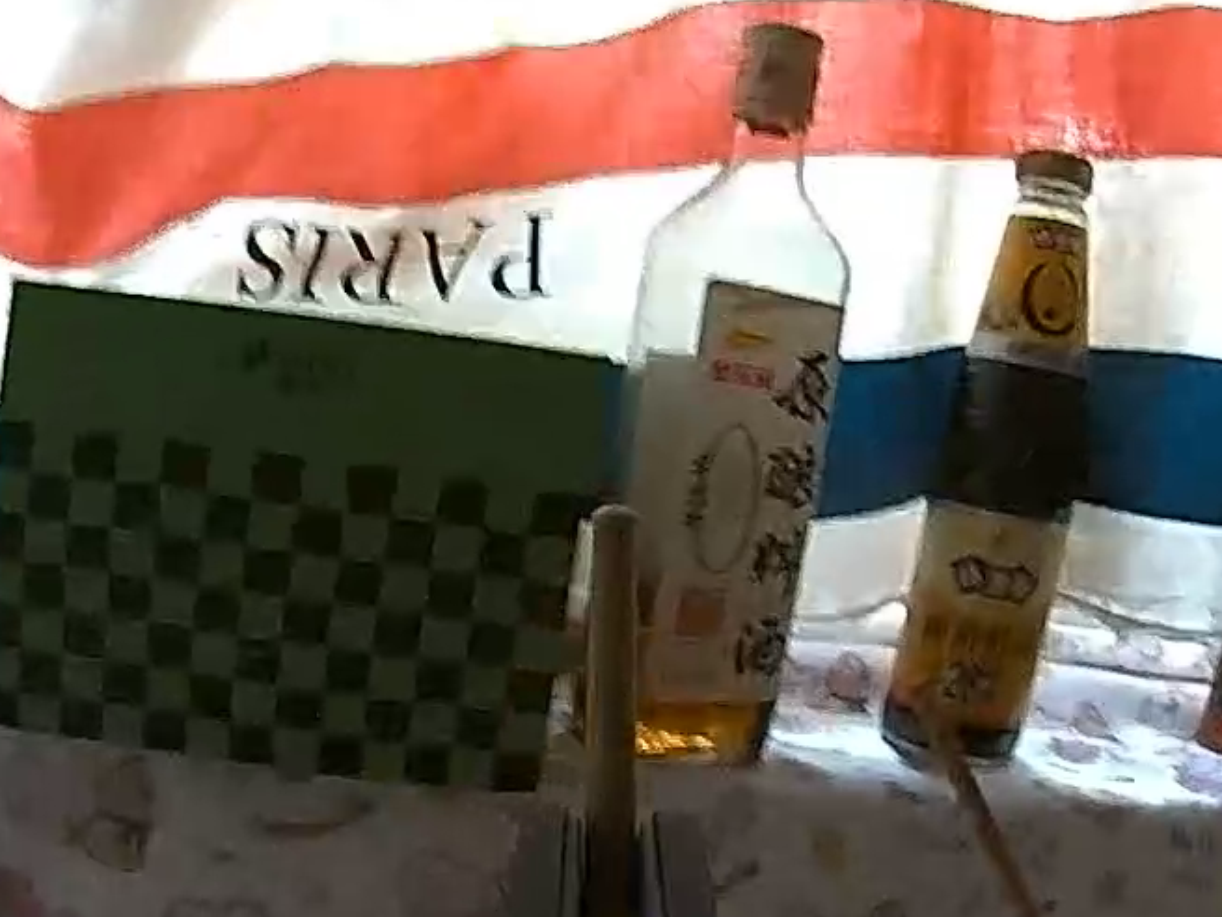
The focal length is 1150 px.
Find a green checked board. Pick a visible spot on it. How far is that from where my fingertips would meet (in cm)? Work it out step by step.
Where the fingertips would meet: pixel (589, 846), depth ≈ 13.1 cm
Green checked board: pixel (284, 571), depth ≈ 31.3 cm
Forward = object depth − fingertip depth = 31.3 − 13.1 = 18.2 cm
Right of the fingertips ≈ -8.6 cm
Down from the fingertips ≈ -2.8 cm
Distance = √(forward² + right² + down²) = √(18.2² + (-8.6)² + (-2.8)²) = 20.3 cm
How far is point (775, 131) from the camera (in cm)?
37.6
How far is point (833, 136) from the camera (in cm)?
39.8
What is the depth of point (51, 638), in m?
0.305
